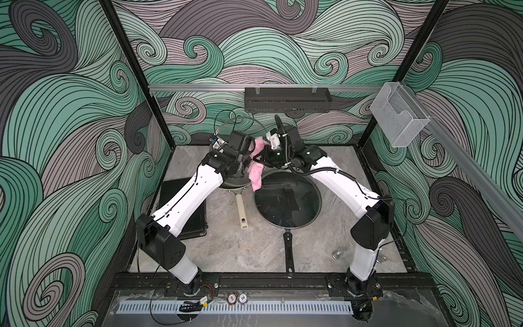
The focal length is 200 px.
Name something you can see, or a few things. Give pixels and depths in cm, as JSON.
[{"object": "white slotted cable duct", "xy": [124, 308], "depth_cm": 71.1}, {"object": "black base rail", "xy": [374, 283], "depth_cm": 74.9}, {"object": "small metal knob", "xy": [336, 254], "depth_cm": 80.4}, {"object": "aluminium side rail", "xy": [511, 208], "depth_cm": 51.5}, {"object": "black flat case", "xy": [195, 221], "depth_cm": 49.4}]
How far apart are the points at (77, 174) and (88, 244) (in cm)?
24.1
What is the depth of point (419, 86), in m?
0.84
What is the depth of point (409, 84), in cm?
88.6
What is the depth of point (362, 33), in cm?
81.2
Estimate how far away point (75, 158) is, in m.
0.62
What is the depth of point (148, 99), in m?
1.00
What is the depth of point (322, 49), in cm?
85.5
